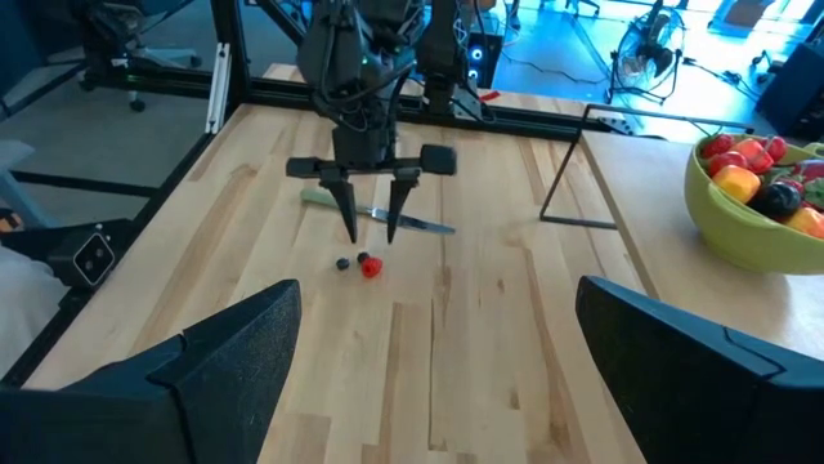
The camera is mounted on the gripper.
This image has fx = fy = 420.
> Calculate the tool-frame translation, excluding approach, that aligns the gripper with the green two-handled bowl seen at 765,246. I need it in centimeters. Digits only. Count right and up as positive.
24.7, -6.1
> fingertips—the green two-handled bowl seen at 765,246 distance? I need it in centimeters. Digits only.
31.2
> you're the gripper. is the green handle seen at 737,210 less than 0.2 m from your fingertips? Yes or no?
no
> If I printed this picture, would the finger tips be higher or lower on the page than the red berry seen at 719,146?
lower
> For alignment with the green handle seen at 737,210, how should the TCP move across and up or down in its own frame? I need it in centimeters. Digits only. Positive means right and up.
22.4, -3.6
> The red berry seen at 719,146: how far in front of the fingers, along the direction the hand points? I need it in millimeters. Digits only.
270
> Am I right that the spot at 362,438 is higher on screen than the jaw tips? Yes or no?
no
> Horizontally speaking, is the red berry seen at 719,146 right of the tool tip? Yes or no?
yes
